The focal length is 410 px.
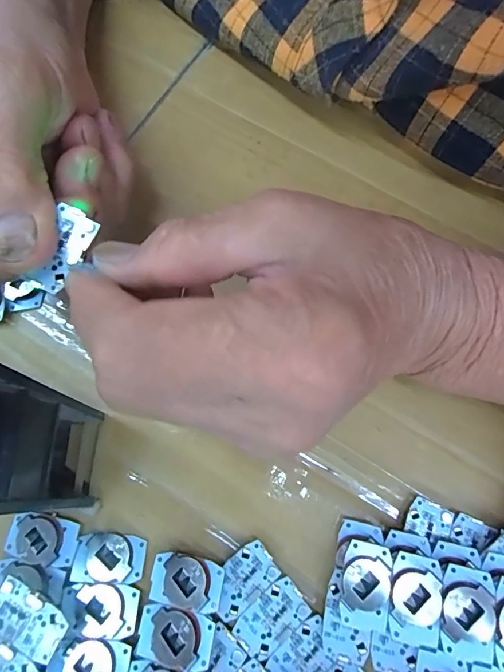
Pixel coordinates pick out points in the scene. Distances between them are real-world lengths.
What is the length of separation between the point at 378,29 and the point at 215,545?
9.21 inches

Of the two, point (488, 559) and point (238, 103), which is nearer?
point (488, 559)

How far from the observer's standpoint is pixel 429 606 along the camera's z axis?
0.495 feet

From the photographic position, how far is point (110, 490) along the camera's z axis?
18.2cm

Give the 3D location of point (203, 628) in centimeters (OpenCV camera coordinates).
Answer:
(-1.8, 11.0, 15.5)

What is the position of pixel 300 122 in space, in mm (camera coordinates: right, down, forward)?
(27, -118, 229)

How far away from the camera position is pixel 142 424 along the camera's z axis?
190 mm

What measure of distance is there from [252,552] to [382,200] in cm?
17.9

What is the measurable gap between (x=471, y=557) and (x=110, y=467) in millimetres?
152

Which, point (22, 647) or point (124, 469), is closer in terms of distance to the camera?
point (22, 647)

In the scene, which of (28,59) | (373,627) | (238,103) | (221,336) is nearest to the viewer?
(221,336)

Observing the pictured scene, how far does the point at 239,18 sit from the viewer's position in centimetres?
21.5

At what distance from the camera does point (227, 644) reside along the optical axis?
0.162 metres

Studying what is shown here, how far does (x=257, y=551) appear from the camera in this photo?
0.171 meters

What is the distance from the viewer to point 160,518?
0.589 feet

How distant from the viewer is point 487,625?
0.147m

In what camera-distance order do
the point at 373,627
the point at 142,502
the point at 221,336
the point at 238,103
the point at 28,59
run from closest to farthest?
the point at 221,336, the point at 28,59, the point at 373,627, the point at 142,502, the point at 238,103

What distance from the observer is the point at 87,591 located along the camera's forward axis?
0.534 ft

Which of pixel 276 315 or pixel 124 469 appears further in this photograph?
pixel 124 469

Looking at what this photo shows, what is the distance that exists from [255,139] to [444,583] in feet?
0.736

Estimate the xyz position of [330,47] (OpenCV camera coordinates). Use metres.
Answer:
(0.036, -0.132, 0.188)

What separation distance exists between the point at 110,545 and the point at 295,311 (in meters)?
0.139

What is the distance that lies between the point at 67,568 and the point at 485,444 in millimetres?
188
